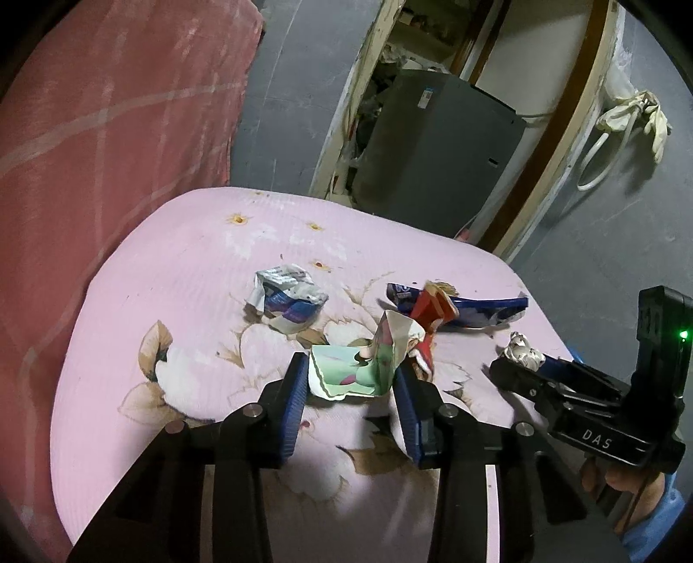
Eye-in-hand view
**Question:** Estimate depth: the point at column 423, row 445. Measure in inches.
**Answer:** 2.5 in

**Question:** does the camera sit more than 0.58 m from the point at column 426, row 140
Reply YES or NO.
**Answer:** YES

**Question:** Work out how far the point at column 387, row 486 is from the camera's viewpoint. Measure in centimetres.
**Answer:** 9.3 cm

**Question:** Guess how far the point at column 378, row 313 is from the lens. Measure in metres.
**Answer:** 0.190 m

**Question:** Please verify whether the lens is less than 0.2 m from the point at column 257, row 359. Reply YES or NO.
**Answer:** YES

